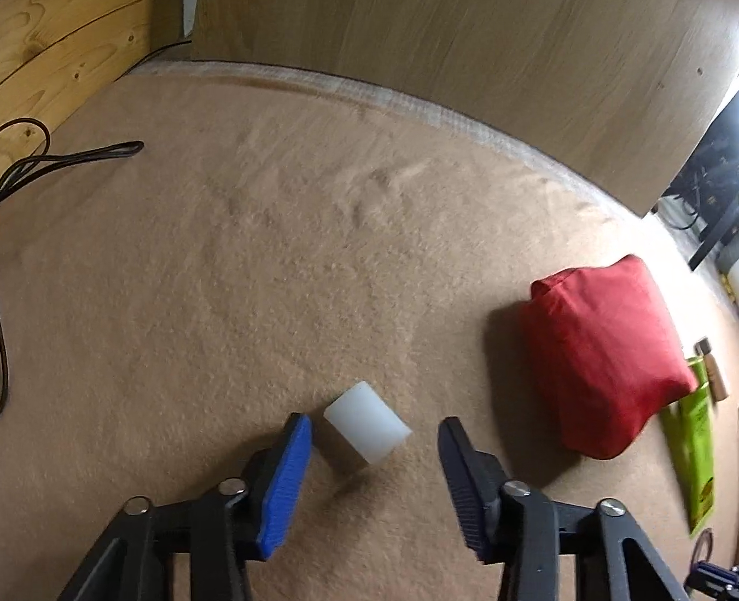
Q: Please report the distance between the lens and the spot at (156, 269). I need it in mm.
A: 156 mm
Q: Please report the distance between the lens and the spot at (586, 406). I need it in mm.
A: 135 mm
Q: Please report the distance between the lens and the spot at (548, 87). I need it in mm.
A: 263 mm
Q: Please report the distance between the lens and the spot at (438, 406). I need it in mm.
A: 153 mm
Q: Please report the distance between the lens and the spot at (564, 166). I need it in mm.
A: 321 mm
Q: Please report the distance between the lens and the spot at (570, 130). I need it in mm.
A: 290 mm
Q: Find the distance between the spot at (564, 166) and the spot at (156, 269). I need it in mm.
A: 401 mm
